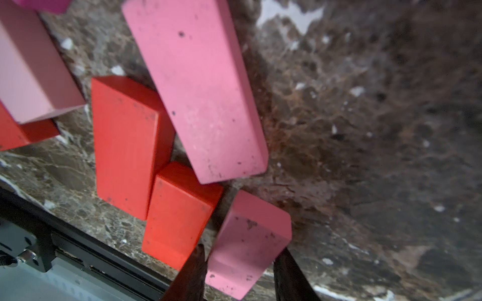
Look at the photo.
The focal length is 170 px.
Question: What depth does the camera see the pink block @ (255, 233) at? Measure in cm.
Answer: 7.4 cm

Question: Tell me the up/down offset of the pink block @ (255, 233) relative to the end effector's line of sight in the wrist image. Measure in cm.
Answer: up by 2.6 cm

